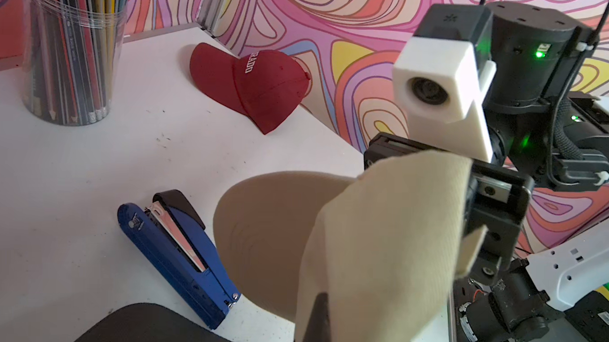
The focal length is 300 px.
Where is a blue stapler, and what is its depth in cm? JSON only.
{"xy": [164, 229], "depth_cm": 32.5}
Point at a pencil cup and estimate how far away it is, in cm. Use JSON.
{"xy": [74, 38], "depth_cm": 31.1}
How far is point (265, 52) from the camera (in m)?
0.587
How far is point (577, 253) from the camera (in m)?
0.404
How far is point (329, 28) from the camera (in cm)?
68.3
